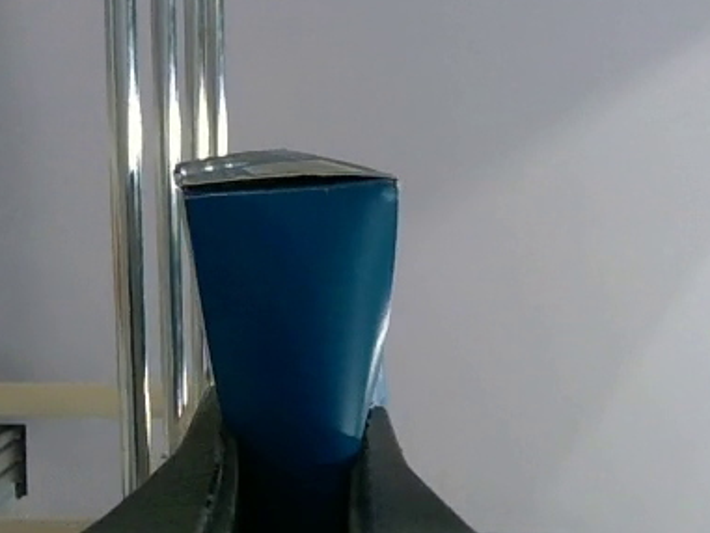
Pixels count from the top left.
distance from camera to the blue box seen at 291,308 = 0.105 metres.
pixel 232,62 range from camera = 0.888 metres.
nearer to lens (pixel 312,397 / pixel 615,450) = Pixel 312,397.
nearer to lens (pixel 185,478 / pixel 457,464) = Pixel 185,478.
far object pixel 395,468 vs pixel 245,69 = Pixel 245,69.
